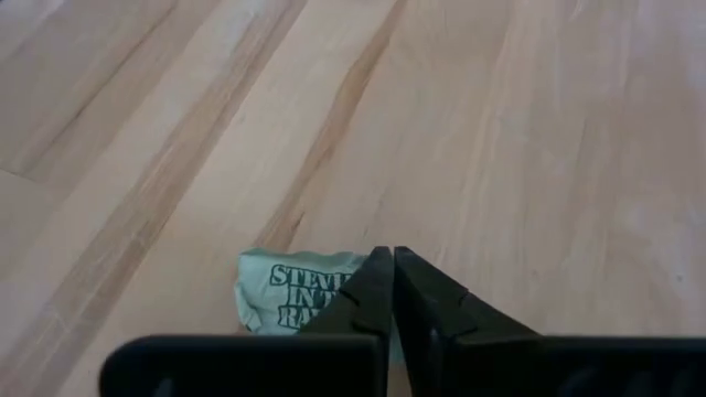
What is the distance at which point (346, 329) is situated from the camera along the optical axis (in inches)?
2.35

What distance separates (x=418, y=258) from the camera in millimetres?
96

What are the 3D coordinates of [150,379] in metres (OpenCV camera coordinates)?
(-0.021, 0.018, 0.036)

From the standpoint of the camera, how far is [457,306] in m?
0.069

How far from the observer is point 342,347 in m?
0.035

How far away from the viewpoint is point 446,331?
0.201ft

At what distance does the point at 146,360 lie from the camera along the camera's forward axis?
0.036 meters

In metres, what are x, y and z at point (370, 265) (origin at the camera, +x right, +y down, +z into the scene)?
(0.004, 0.016, 0.090)

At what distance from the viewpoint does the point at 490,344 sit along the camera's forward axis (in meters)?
0.046

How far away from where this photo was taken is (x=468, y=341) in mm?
55

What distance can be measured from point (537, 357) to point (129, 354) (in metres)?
0.041
